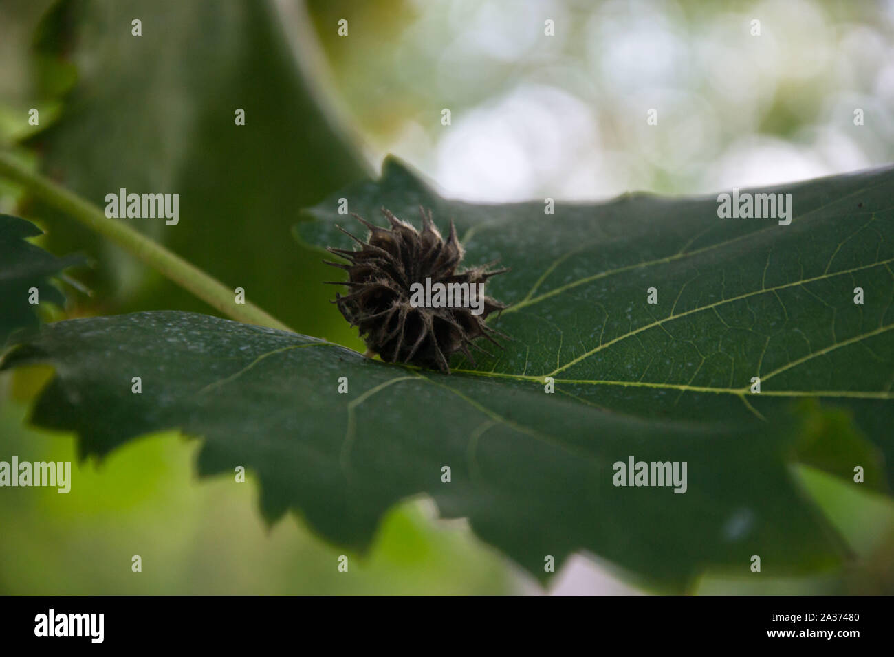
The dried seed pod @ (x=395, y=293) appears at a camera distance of 19.2 centimeters.
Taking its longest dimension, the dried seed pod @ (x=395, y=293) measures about 3.1 centimeters.
